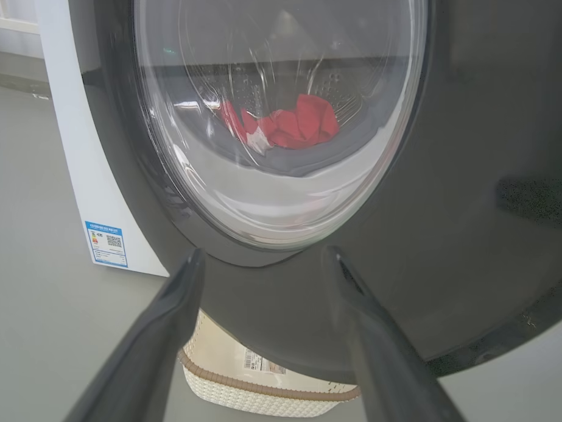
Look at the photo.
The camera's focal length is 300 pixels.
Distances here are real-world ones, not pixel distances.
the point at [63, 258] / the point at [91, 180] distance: 20.3 cm
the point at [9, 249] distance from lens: 51.7 cm
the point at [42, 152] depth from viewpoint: 74.9 cm
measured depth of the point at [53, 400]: 36.9 cm
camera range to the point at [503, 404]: 58.3 cm
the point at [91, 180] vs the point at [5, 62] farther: the point at [5, 62]
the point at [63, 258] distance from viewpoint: 53.8 cm
